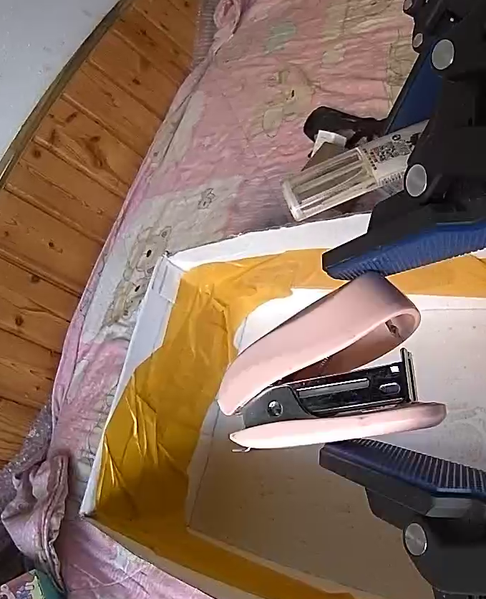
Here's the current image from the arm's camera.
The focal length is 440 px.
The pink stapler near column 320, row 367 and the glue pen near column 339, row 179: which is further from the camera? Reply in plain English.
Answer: Probably the glue pen.
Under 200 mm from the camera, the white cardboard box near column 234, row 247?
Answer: no
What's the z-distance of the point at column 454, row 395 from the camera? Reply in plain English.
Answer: Looks like 286 mm.
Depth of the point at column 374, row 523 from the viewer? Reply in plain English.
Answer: Around 275 mm.
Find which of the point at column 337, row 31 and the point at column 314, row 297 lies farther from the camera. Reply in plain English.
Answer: The point at column 337, row 31.
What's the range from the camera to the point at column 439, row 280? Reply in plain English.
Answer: Its depth is about 286 mm.
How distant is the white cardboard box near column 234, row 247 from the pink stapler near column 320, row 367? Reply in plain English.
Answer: The distance is about 216 mm.
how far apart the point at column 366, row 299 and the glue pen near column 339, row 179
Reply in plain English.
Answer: The distance is about 74 mm.
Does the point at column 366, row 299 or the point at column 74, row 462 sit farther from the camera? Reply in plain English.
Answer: Farther: the point at column 74, row 462
